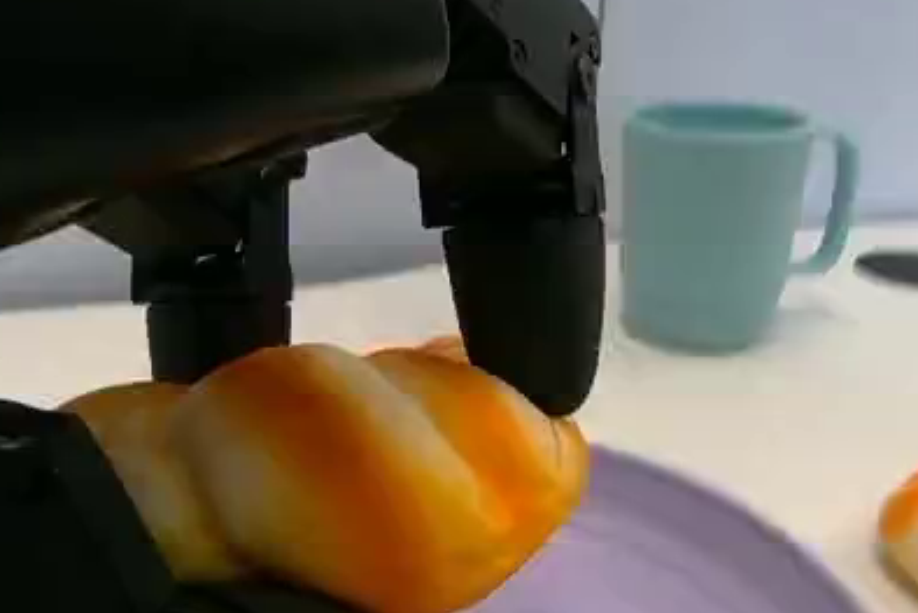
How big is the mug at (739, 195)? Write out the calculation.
Actual size ≈ 10.4 cm
Edge pixels: (733, 351), (744, 104)
Size in pixels = √((744 - 733)² + (351 - 104)²) = 247 px
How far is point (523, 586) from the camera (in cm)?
24.8
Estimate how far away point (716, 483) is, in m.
0.30
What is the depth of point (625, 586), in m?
0.25
